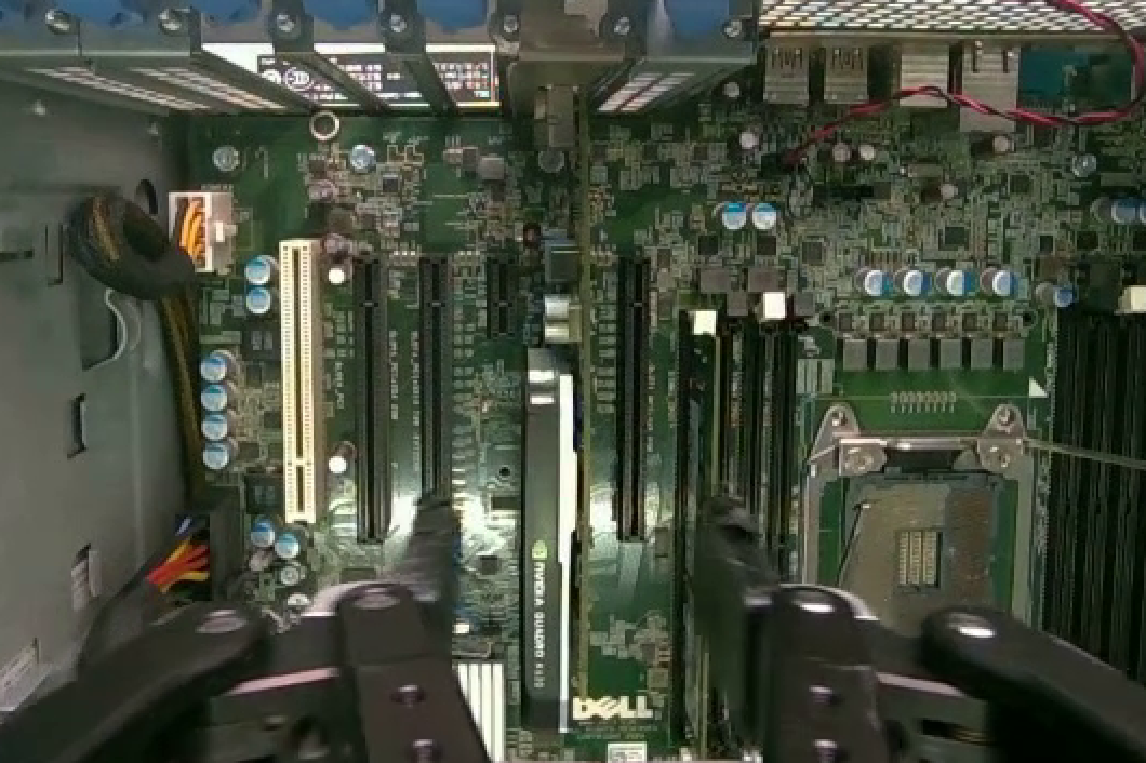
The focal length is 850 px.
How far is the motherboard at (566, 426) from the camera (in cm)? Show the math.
Actual size ≈ 27.5 cm
Edge pixels: (203, 456), (1061, 387)
Apparent size = sqrt((1061 - 203)^2 + (456 - 387)^2) = 861 px
Depth = focal length * actual size / apparent size = 850 * 27.5 / 861 = 27.1 cm
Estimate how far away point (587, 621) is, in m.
0.273
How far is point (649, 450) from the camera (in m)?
0.272
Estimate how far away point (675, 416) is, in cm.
27.1
